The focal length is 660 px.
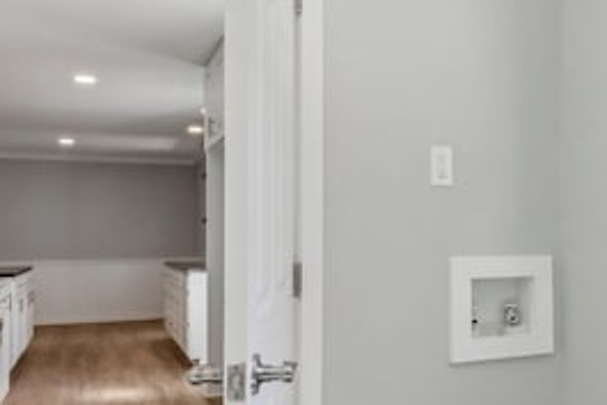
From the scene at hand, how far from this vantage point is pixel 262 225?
4.17ft

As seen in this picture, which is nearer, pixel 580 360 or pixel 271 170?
pixel 271 170

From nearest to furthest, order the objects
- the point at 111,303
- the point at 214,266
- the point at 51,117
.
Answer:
the point at 214,266 < the point at 51,117 < the point at 111,303

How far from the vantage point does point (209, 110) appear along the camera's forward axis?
516 centimetres

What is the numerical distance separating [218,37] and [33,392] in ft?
10.2

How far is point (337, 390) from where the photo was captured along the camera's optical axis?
1.80 metres

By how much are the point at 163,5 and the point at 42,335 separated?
20.9 feet

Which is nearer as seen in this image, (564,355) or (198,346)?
(564,355)

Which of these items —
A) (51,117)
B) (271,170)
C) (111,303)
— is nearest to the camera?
(271,170)

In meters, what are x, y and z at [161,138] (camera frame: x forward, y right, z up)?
(8.91, -1.70, 0.77)

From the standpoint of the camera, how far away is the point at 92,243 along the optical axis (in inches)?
421

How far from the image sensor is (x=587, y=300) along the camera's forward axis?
1.89m

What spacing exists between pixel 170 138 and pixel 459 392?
7395 mm

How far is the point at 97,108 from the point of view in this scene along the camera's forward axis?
713cm

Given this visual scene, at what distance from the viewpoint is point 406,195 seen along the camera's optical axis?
1.90 meters

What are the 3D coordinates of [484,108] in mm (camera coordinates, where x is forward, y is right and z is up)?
(1985, 560, 287)

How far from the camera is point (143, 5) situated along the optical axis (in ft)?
13.4

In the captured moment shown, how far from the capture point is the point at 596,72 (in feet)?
6.22

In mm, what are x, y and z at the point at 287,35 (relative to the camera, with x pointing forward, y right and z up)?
(1704, -25, 405)

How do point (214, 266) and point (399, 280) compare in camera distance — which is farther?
point (214, 266)

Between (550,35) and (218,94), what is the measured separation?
3.10m

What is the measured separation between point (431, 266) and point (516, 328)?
391 mm

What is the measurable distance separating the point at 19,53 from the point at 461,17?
411 cm
